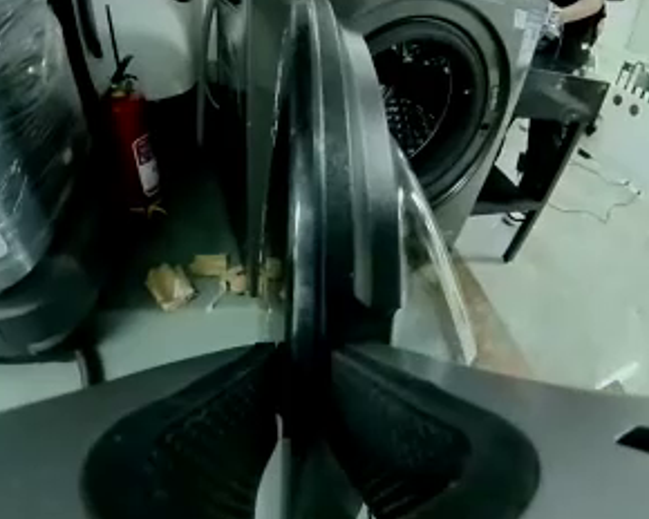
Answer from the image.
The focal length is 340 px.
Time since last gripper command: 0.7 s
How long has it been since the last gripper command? It has been 0.7 seconds since the last gripper command.
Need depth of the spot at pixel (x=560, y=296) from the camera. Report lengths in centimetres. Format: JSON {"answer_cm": 136.9}
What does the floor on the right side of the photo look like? It is a pale, smooth floor with a light greenish tint.
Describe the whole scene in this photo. A dark gripper reaches up from the bottom of the view toward a tall, glossy dark object seen edge-on. Behind it is a grey front-loading machine with a round dark door, and a red fire extinguisher stands to the left. A dark table and a loose cable are on the pale floor to the right.
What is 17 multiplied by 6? It is 102.
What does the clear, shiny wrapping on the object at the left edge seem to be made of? It seems to be made of thin, transparent plastic film.
